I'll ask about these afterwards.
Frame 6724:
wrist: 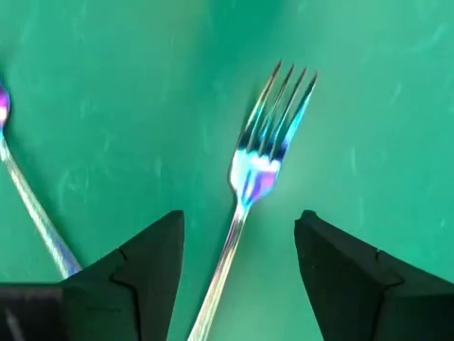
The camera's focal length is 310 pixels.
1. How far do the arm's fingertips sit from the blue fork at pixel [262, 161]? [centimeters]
5.9
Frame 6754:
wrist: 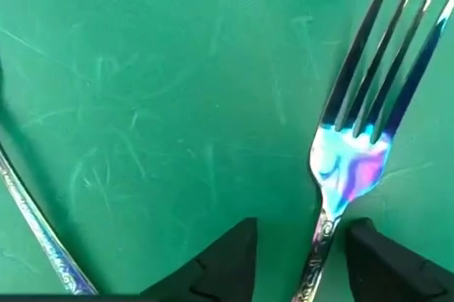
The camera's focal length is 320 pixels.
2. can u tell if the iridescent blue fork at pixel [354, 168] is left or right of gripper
right
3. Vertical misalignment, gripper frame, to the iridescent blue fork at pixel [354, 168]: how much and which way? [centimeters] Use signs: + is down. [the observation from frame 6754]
-2.5
